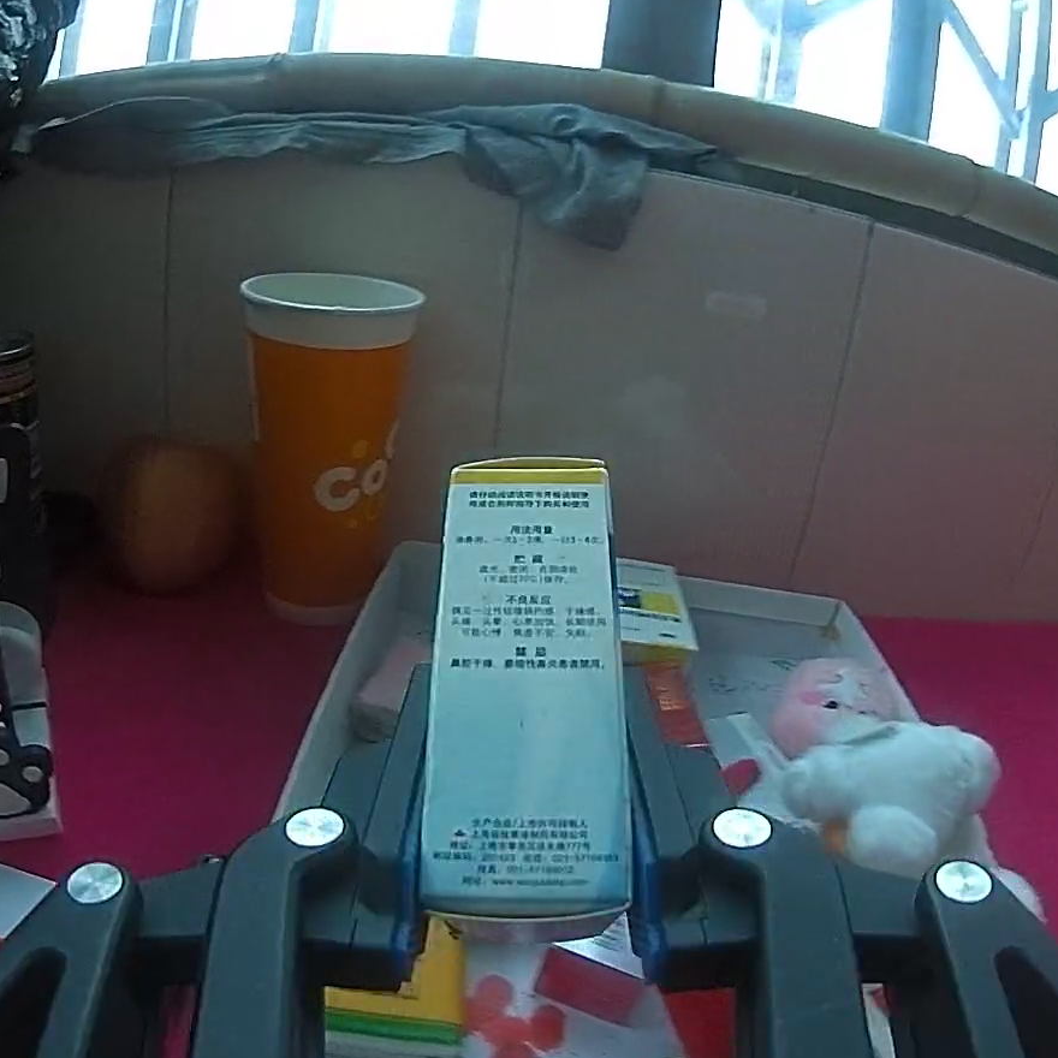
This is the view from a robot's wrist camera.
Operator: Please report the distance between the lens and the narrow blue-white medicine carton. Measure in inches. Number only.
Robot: 3.5
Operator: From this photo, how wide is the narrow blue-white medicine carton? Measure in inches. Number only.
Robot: 1.0
